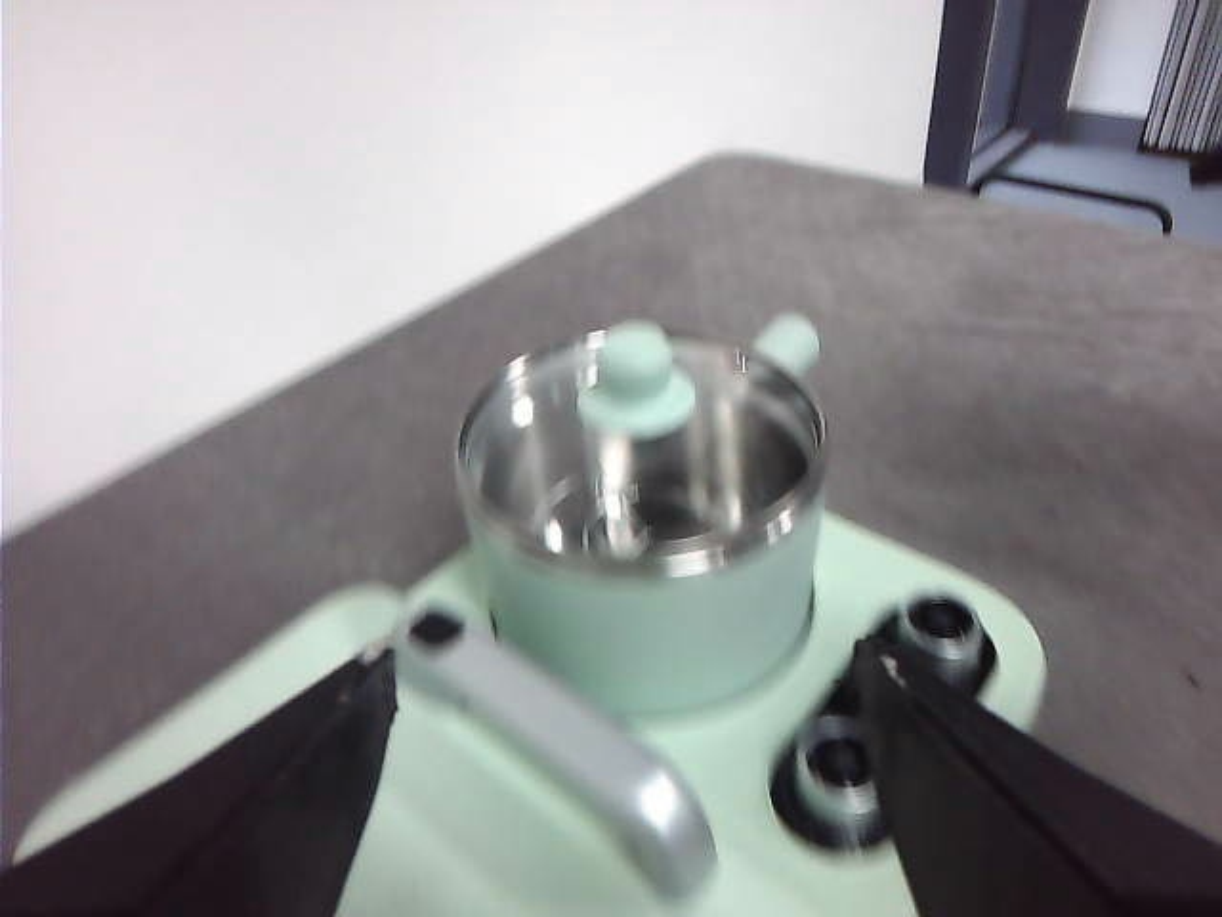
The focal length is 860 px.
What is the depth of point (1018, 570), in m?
0.488
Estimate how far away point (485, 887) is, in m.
0.279
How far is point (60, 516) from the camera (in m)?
0.588
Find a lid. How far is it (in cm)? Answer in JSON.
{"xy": [680, 430], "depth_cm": 36.0}
